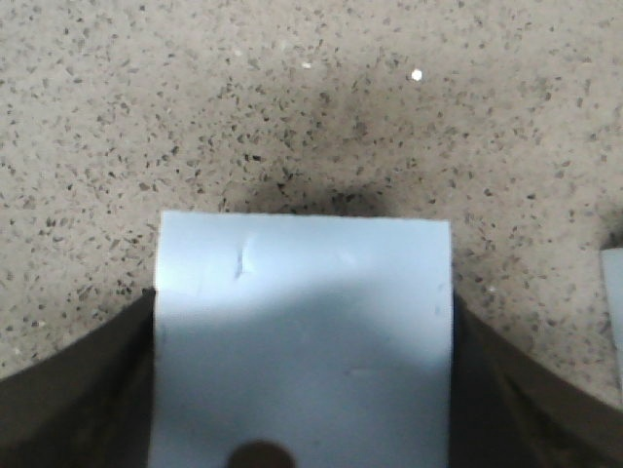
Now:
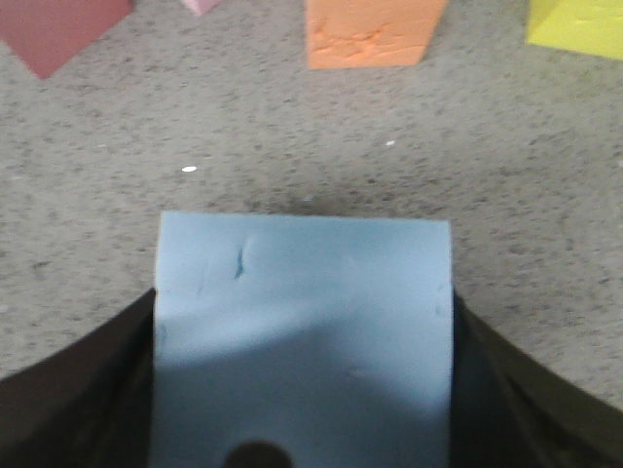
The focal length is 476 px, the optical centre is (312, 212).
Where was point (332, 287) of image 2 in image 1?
moved
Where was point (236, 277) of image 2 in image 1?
moved
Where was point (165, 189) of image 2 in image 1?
[523, 107]
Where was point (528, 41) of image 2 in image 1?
out of view
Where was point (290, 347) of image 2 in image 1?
moved
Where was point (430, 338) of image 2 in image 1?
moved
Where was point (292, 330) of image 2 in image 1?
moved
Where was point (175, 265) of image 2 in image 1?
moved
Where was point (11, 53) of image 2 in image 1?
out of view
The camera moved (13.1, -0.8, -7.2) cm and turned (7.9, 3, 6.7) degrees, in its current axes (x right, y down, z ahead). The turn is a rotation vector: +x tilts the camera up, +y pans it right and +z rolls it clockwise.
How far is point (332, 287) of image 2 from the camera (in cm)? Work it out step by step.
Match in image 1: it moved, so can't triangulate
Estimated depth ≈ 9.4 cm
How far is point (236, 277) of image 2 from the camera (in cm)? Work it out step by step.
Match in image 1: it moved, so can't triangulate
Estimated depth ≈ 9.3 cm
